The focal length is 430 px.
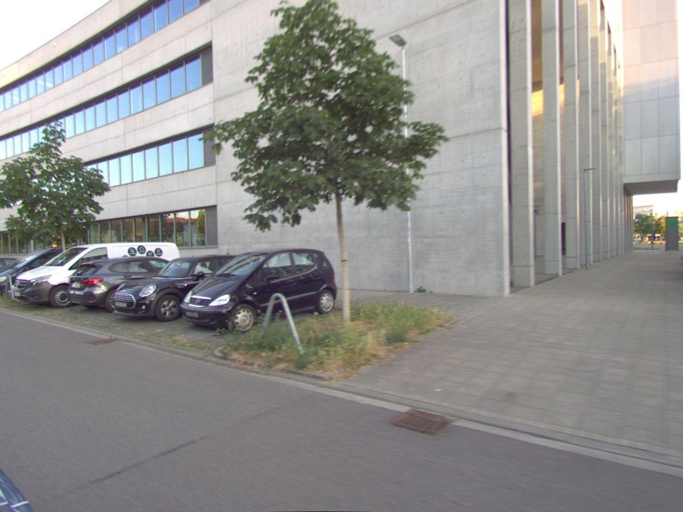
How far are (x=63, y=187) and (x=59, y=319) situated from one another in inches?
261

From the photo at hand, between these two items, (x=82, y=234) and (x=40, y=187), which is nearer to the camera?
(x=40, y=187)

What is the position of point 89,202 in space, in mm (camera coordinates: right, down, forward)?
(-9824, -1929, 14825)

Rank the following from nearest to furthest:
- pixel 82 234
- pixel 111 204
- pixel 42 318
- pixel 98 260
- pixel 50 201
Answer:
pixel 42 318, pixel 98 260, pixel 50 201, pixel 82 234, pixel 111 204

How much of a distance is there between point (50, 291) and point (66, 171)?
15.9 feet

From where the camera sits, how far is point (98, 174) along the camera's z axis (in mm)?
15626

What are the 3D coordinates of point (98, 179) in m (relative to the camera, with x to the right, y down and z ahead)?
(-10.02, -2.85, 15.64)

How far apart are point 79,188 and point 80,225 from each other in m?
1.30

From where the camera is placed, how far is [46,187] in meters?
13.9

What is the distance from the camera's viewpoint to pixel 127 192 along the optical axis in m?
22.0

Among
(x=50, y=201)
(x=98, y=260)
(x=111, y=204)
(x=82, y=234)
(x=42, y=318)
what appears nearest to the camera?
(x=42, y=318)

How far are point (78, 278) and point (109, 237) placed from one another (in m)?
17.7

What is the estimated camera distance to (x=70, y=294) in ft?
35.6

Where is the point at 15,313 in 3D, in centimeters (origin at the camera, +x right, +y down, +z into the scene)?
(-978, 160, 1140)

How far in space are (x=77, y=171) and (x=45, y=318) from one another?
316 inches

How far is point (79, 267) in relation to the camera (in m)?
11.4

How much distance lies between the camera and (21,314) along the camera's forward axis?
443 inches

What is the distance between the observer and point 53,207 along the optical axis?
14.2 m

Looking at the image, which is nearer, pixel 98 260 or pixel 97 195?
pixel 98 260

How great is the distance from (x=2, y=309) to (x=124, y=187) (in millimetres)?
11247

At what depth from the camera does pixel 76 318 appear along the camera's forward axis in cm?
1037

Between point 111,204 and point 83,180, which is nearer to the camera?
point 83,180

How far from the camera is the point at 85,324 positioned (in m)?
9.33
